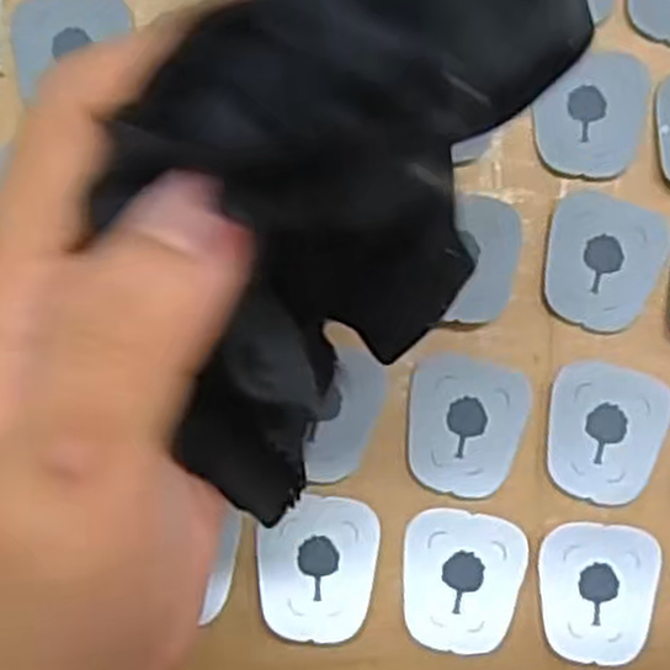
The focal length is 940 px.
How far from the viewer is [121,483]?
0.129 metres

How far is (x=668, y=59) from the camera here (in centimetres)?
28.0

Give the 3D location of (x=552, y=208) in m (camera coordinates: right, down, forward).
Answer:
(0.064, -0.037, 0.275)

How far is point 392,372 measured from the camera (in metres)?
0.265

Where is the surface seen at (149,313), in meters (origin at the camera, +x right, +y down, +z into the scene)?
(-0.025, -0.003, 0.125)

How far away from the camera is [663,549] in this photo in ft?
0.888

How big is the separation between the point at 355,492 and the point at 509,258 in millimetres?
80

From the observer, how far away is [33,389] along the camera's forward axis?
133 millimetres

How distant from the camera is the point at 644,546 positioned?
0.270m

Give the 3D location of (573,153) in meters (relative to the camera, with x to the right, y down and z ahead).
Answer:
(0.070, -0.053, 0.276)

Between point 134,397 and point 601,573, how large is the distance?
18.6 cm

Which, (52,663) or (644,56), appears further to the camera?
(644,56)

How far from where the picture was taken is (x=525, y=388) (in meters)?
0.269

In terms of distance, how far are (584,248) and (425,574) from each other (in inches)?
4.11

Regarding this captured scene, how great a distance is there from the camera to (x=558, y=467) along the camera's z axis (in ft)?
0.883

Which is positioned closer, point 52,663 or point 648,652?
point 52,663

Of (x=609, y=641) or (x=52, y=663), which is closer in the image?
(x=52, y=663)

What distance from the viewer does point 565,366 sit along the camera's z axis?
0.272 m

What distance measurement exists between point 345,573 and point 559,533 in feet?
0.204

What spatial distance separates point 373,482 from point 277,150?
0.521 ft

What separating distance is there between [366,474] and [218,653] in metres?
0.063
